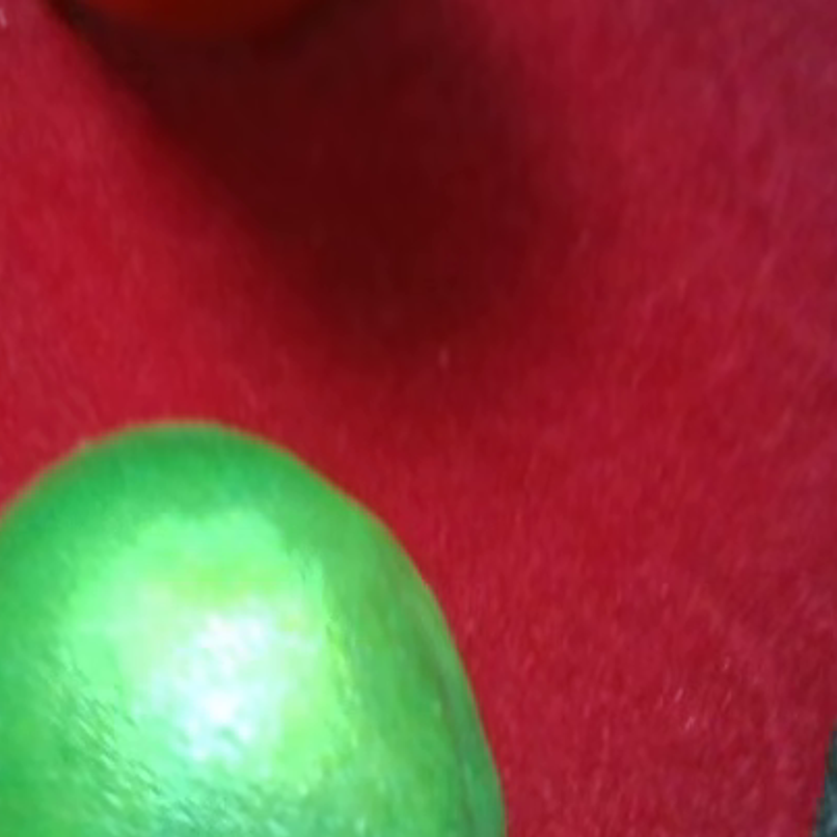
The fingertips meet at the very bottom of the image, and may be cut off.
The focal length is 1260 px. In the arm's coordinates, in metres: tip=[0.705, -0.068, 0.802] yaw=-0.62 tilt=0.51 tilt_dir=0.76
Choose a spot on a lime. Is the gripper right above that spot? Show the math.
Lime: pixel (221, 727)
Spot straight below the gripper: (316, 810)
Offset right in the image ≈ -0.009 m
Offset up in the image ≈ 0.008 m
Image right, in the arm's axes = (cos(yaw), sin(yaw)) = (cos(-0.62), sin(-0.62)) = (0.814, -0.581)
Image up, in the arm's axes = (-sin(yaw), cos(yaw)) = (0.581, 0.814)
Move = offset right × image right + offset up × image up = -0.009 × (0.814, -0.581) + 0.008 × (0.581, 0.814) = (-0.003, 0.012) m
New position = tip + move = (0.705, -0.068) + (-0.003, 0.012) = (0.702, -0.056) m
Distance to move = √((-0.003)² + 0.012²) = 0.012 m
Lined up (within 0.02 m)? 0.012 < 0.02, so yes
